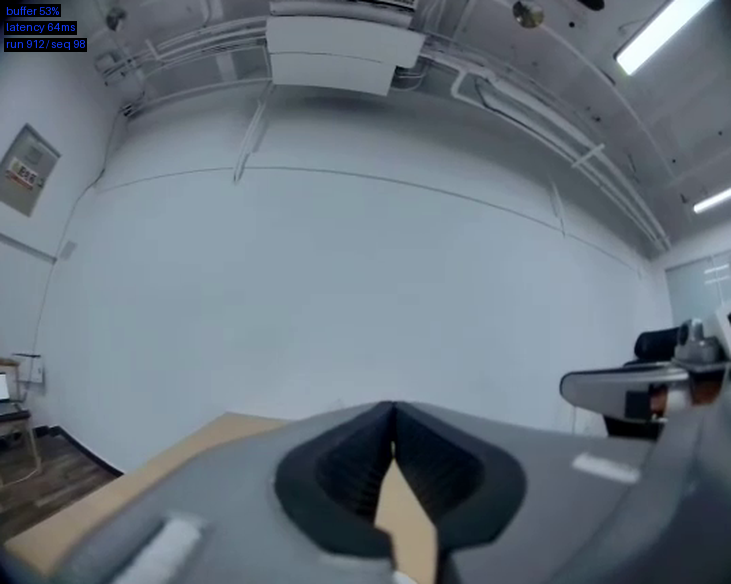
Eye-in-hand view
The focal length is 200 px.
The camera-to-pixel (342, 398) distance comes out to 31.1 inches.
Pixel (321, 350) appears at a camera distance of 32.3 inches.
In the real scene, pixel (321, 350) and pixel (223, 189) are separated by 37.6 inches, point to point.
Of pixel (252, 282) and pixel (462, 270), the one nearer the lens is pixel (252, 282).
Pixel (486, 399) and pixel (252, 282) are 49.2 inches apart.
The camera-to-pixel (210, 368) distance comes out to 28.8 inches.
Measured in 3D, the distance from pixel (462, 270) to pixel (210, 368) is 50.0 inches.
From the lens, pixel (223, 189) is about 35.7 inches away.
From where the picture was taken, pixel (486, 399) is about 33.8 inches away.
